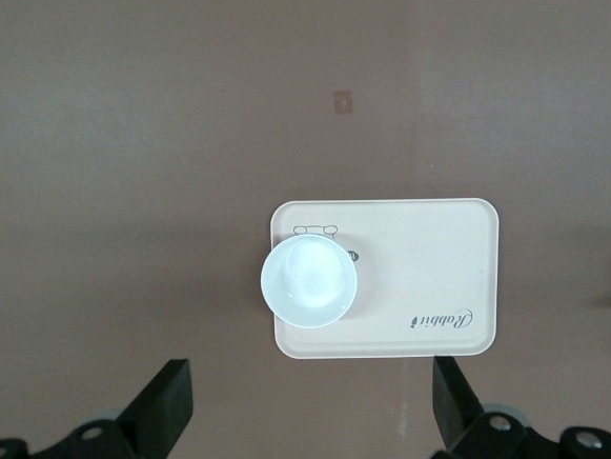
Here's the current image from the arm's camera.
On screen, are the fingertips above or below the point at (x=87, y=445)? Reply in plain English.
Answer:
In the image, the fingertips are above the point at (x=87, y=445).
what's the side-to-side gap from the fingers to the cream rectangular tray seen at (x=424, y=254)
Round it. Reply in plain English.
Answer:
With respect to the gripper tips, the lateral displacement of the cream rectangular tray is 0.12m right.
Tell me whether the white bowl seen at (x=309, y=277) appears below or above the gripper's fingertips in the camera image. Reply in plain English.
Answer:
The white bowl seen at (x=309, y=277) appears above the gripper's fingertips in the camera image.
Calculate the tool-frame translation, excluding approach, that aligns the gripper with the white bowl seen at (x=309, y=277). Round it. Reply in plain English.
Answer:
Aligning the claw with the white bowl seen at (x=309, y=277) in the gripper's own frame takes 0.03m left and 0.06m down.
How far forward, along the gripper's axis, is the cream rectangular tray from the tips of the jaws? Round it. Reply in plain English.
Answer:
The approach-axis offset between the TCP and the cream rectangular tray is 0.39m.
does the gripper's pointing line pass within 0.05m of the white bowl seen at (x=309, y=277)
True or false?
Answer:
False
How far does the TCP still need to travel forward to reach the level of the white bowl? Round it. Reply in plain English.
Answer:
The approach-axis offset between the TCP and the white bowl is 0.38m.
